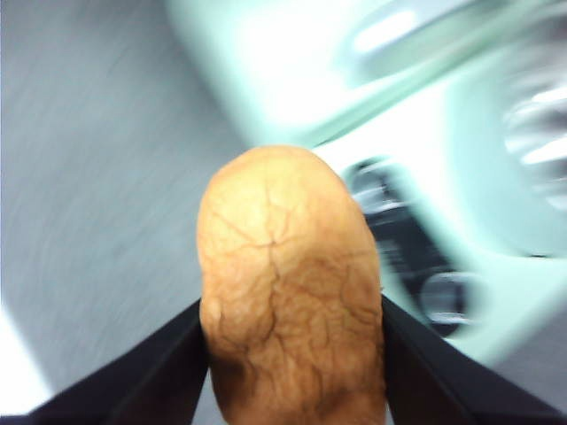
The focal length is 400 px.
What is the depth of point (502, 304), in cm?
26.9
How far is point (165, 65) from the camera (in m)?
0.328
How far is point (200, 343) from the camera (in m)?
0.103
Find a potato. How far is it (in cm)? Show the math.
Position in the image: (292, 310)
Edge pixels: (203, 289), (378, 283)
Apparent span = √((378 - 203)² + (289 - 283)²) = 175 px
Actual span ≈ 4.5 cm
Distance = focal length · actual span / apparent span = 400 · 4.5 / 175 = 10.3 cm
